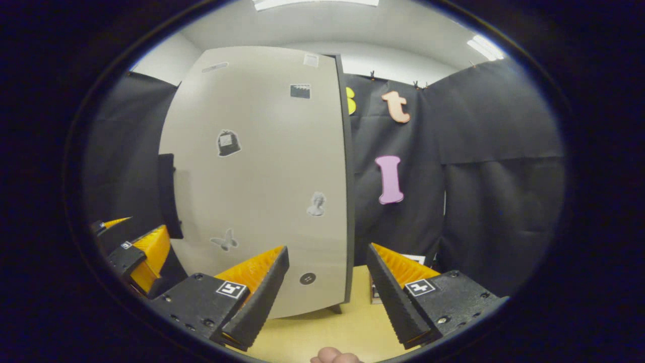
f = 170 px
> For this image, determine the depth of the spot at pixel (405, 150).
It's roughly 832 millimeters from the lens.
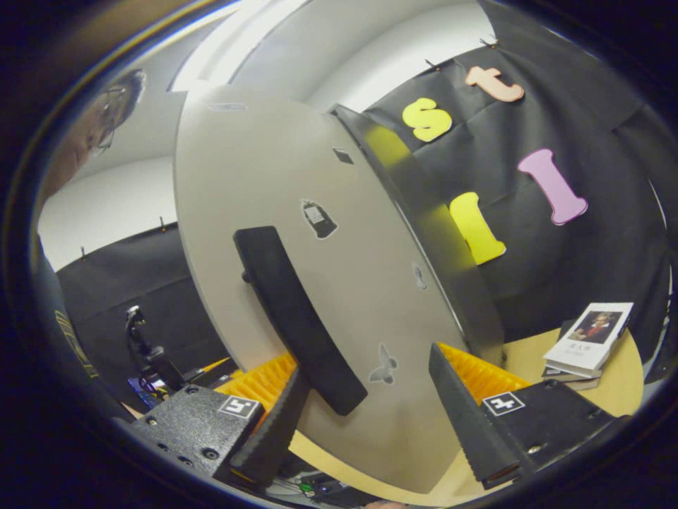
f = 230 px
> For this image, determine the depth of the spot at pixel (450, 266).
It's roughly 376 millimeters from the lens.
